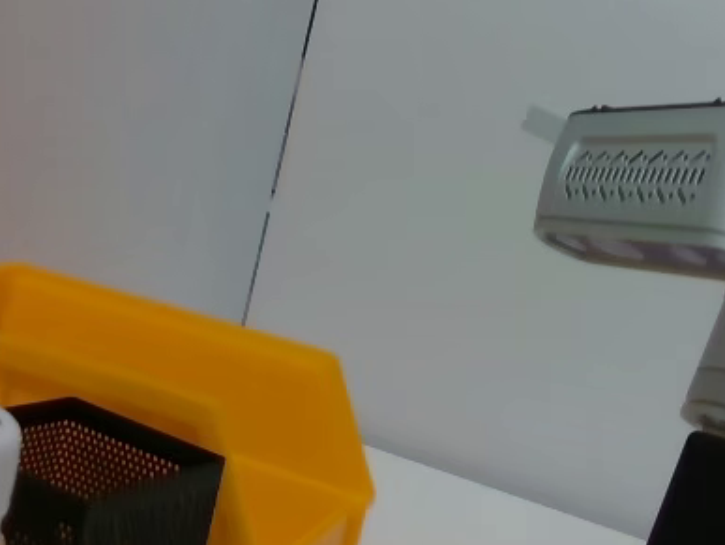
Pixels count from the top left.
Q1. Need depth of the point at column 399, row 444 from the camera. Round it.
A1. 86 centimetres

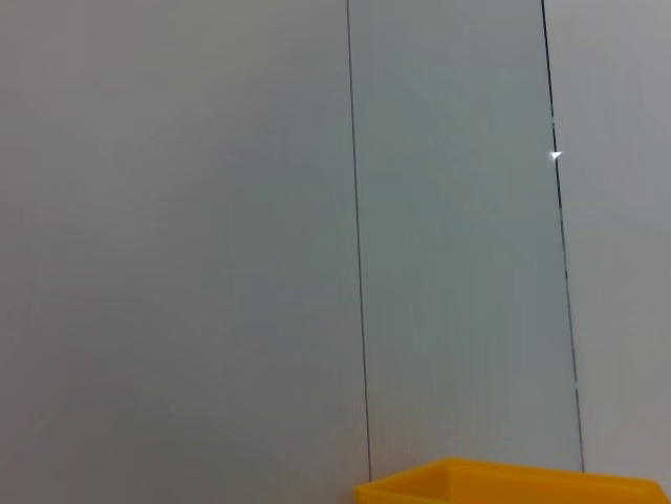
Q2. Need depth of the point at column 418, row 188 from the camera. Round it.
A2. 66 centimetres

